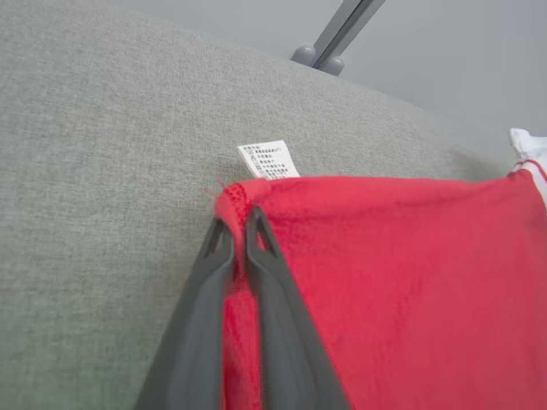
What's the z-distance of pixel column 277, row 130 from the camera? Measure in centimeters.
Roughly 18.6 centimeters.
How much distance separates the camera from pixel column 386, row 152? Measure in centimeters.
Maybe 23.0 centimeters.
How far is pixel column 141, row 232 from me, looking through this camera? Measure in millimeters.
116 millimeters.
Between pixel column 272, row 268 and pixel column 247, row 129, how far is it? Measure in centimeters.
It comes to 11.8 centimeters.
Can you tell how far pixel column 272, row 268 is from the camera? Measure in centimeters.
It's roughly 7.6 centimeters from the lens.
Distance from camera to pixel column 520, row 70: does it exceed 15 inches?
Yes.
